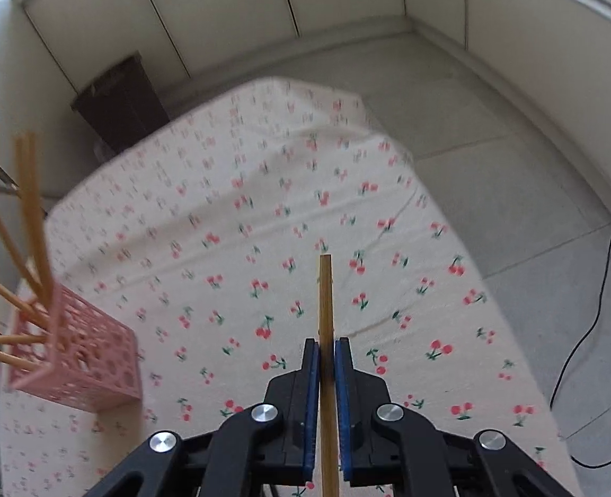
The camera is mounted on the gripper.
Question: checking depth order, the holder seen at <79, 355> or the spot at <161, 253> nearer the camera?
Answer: The holder seen at <79, 355>.

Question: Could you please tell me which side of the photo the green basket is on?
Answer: The basket is on the left, but it's pink.

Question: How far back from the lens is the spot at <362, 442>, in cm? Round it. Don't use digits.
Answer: Seven centimetres.

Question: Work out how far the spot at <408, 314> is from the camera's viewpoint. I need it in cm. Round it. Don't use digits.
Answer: Twenty-one centimetres.

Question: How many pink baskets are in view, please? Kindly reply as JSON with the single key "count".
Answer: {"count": 1}

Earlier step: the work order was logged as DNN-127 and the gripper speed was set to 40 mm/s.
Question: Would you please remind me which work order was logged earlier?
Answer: DNN-127

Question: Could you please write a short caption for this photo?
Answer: Robot gripper above a patterned tablecloth

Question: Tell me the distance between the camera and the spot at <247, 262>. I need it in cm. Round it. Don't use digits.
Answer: Twenty-seven centimetres.

